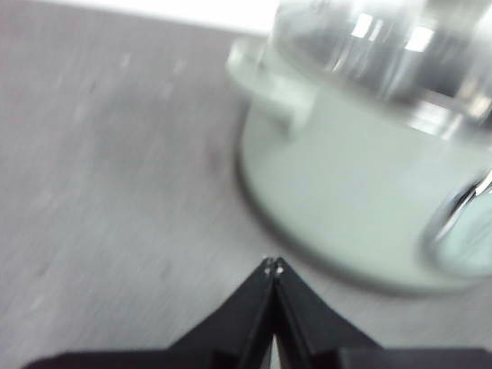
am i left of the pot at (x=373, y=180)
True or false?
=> true
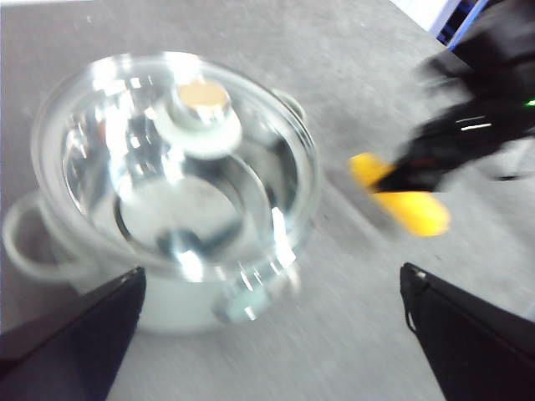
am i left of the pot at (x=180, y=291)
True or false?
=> false
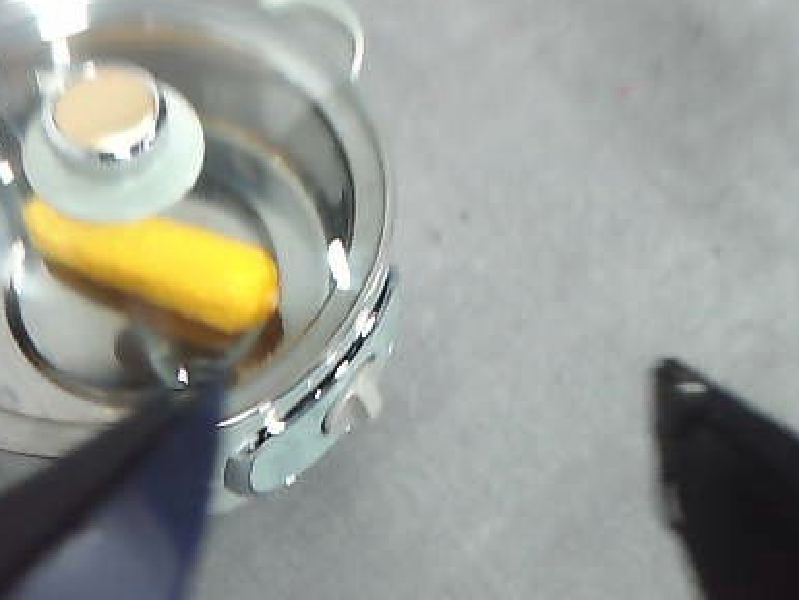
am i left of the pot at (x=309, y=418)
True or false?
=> false
